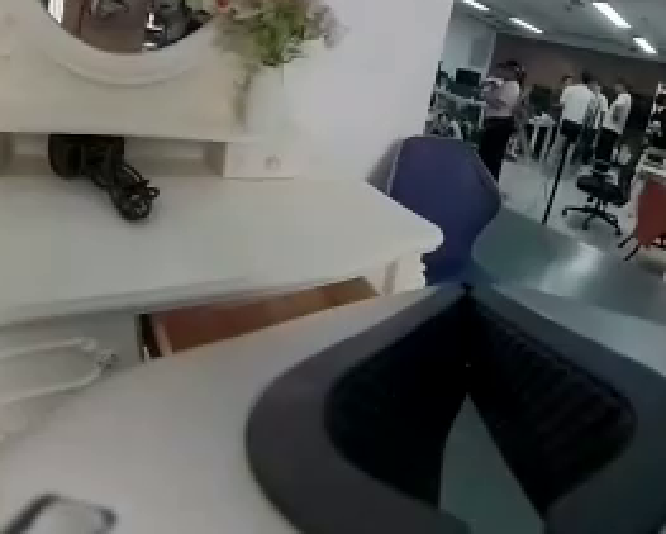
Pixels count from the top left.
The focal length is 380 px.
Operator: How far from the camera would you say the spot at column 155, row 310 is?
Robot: roughly 0.461 metres
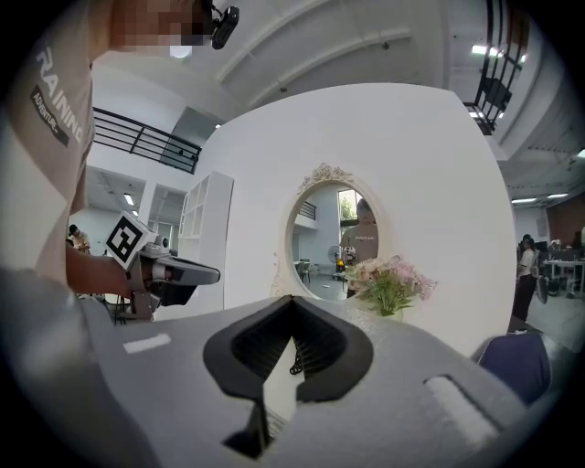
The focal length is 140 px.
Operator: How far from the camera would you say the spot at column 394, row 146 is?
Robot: roughly 0.479 metres
